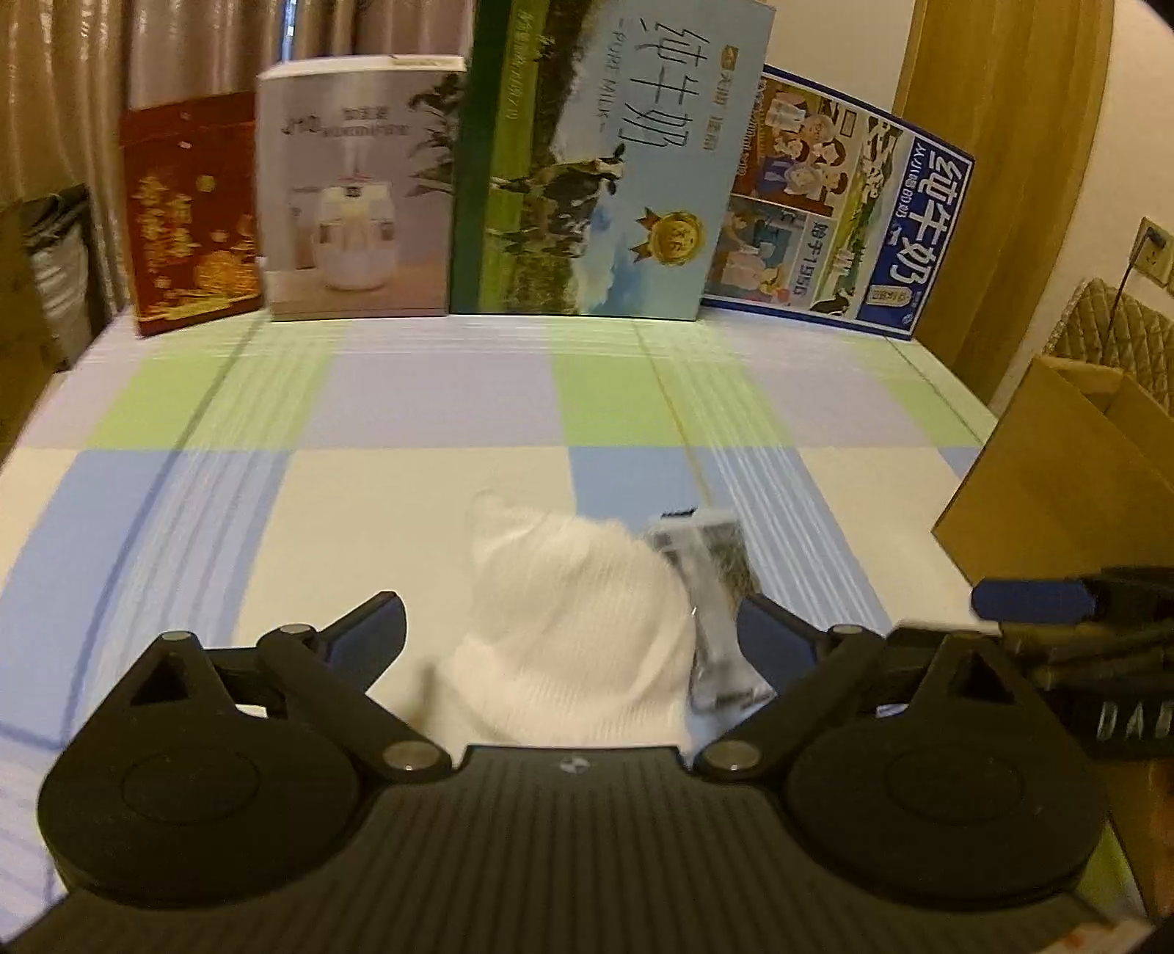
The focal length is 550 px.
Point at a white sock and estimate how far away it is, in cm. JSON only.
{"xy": [565, 610], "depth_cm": 16.6}
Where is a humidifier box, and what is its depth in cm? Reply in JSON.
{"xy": [359, 191], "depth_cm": 30.3}
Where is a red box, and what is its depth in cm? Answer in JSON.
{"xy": [191, 213], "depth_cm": 27.9}
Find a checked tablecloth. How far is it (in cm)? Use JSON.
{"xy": [411, 397], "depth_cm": 30.4}
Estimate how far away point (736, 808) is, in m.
0.050
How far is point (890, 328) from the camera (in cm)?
49.9
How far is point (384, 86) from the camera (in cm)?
26.0
